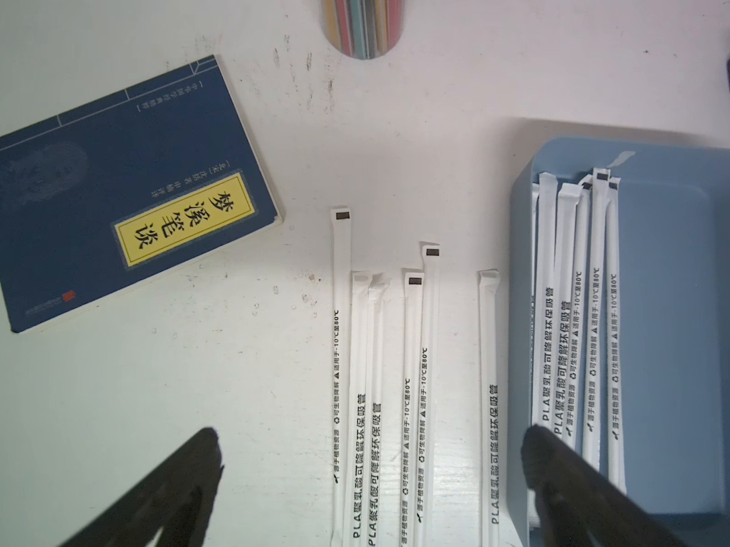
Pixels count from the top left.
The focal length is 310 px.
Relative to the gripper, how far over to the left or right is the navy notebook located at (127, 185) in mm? 177 mm left
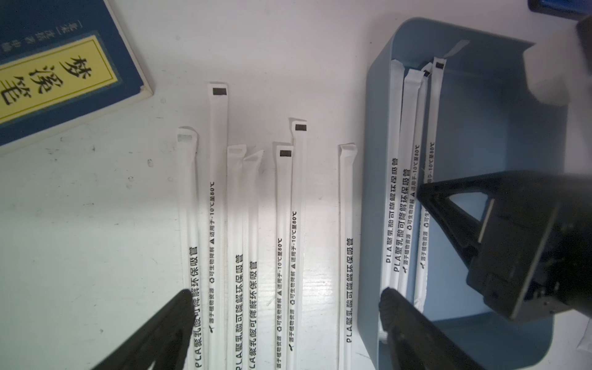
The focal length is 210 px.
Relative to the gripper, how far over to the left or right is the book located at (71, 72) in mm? 145 mm left
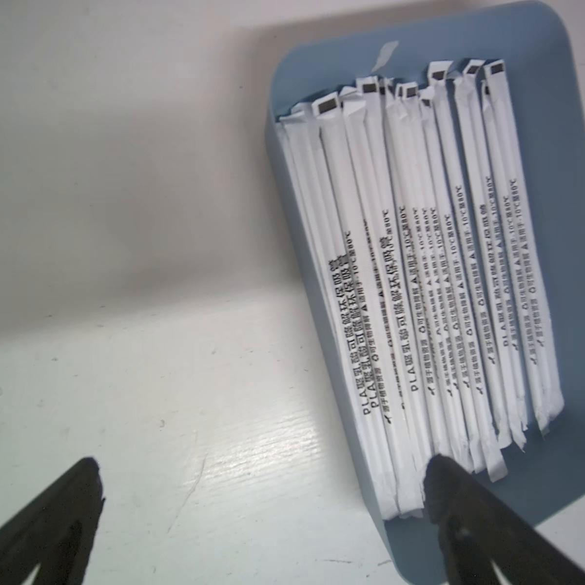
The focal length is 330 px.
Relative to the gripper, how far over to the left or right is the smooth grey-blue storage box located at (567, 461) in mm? 196 mm right
